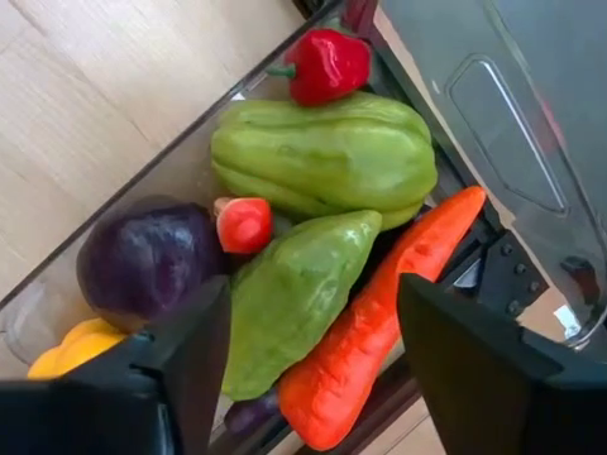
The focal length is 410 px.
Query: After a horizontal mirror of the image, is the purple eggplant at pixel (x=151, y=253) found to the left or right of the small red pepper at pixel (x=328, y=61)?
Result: right
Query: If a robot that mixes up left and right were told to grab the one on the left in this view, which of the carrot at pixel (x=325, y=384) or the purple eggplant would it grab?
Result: the carrot
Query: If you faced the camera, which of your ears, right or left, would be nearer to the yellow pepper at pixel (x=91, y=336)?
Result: right
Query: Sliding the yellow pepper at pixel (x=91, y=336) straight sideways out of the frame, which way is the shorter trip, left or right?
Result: left
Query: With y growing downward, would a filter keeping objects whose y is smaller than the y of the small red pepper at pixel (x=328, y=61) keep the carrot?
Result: no
